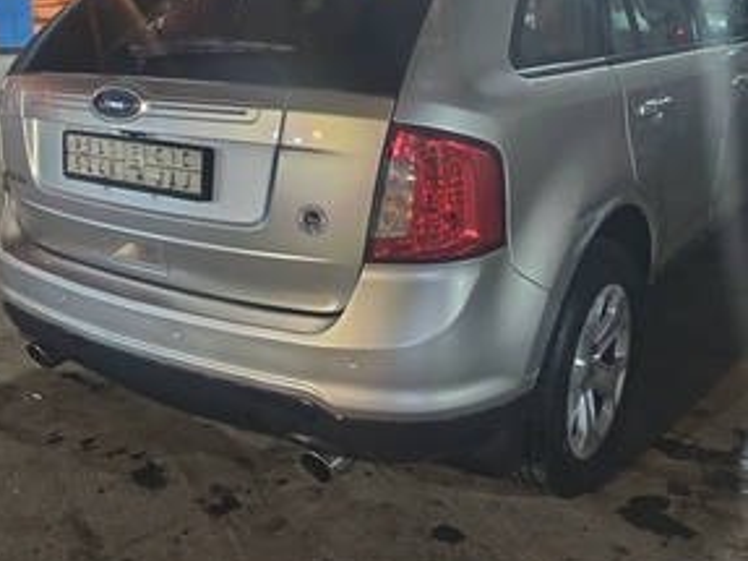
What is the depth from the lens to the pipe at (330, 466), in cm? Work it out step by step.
Opposite edges: (300, 456), (351, 469)
Physical size across the view ≈ 12.4 cm
Size in pixels = √((351 - 300)² + (469 - 456)²) = 53 px
Focal length ≈ 830 px
Distance from the camera = focal length × physical size / size in pixels = 830 × 12.4 / 53 = 194.2 cm
